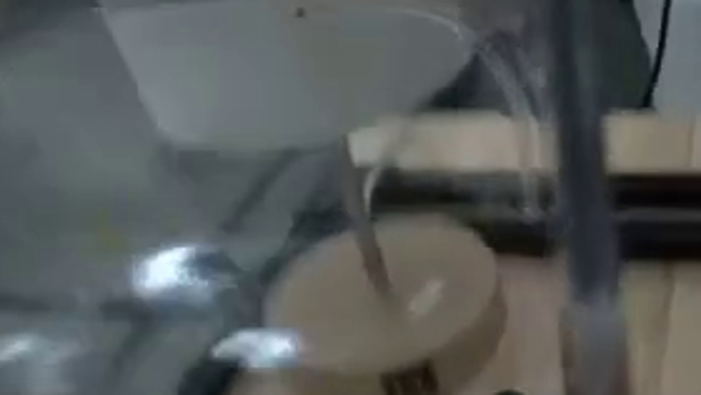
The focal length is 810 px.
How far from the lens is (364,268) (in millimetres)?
528

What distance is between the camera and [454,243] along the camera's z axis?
0.53 meters

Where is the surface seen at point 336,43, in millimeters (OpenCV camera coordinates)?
(-4, -68, 382)

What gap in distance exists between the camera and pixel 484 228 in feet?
1.88

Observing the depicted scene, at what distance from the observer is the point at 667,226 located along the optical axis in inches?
20.58

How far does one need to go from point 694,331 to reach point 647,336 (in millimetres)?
28

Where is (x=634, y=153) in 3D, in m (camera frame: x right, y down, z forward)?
(0.220, -0.036, 0.612)

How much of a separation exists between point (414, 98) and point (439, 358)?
14.5 centimetres

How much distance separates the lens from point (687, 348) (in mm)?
427

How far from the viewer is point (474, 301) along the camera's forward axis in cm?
47.4

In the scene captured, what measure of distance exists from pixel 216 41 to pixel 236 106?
30mm

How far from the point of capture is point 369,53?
15.31 inches

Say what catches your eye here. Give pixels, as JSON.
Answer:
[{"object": "clear basket", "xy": [572, 388]}]

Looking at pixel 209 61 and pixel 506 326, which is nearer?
pixel 209 61

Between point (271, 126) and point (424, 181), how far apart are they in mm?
271

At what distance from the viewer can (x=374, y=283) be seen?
0.51 m
